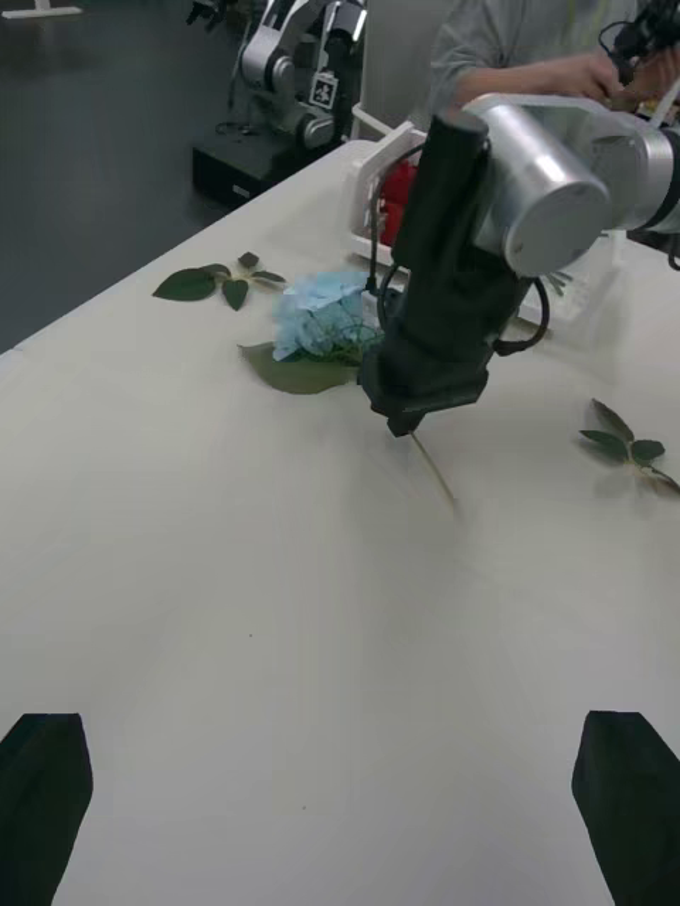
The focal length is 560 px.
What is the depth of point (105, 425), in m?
0.504
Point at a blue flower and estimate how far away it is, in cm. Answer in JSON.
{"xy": [319, 316], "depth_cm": 54.9}
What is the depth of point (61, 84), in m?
2.961
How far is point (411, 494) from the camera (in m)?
0.518
